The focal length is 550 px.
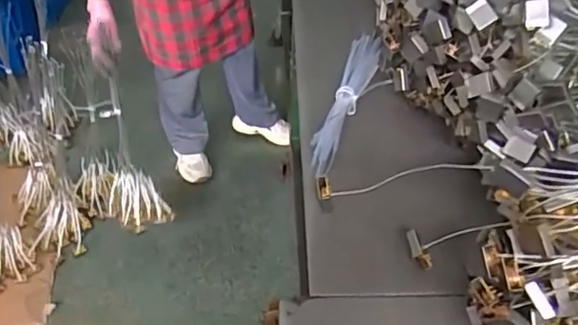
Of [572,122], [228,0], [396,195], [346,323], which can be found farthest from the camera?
[228,0]

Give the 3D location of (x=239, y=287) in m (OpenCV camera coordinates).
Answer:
(-0.135, 0.341, 1.503)

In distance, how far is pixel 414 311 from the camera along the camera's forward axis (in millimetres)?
578

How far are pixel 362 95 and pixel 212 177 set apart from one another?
1000mm

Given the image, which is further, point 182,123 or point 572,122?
point 182,123

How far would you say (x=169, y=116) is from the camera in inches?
69.35

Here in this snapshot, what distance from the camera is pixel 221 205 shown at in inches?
68.09

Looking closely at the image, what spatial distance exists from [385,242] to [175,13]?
3.306 ft

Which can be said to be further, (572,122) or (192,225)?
(192,225)

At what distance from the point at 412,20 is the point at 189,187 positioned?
1.144 metres

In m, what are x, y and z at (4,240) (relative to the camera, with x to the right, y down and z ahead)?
(-0.757, 0.209, 1.470)

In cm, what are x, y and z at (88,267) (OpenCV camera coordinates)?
(-57.7, 30.3, 158.5)

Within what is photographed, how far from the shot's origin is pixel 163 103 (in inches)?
68.46

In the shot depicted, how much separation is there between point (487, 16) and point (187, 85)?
113.1 cm

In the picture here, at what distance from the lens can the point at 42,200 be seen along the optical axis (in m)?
1.679

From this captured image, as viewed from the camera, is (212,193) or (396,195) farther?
(212,193)

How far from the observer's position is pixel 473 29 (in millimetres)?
694

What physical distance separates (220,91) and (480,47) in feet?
3.987

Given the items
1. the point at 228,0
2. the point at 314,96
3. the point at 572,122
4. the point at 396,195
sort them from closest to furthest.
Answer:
1. the point at 396,195
2. the point at 572,122
3. the point at 314,96
4. the point at 228,0

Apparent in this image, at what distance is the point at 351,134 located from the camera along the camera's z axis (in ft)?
2.733

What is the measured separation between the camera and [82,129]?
194.4cm

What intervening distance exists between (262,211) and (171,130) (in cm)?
40.8

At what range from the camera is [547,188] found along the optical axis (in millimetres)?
573
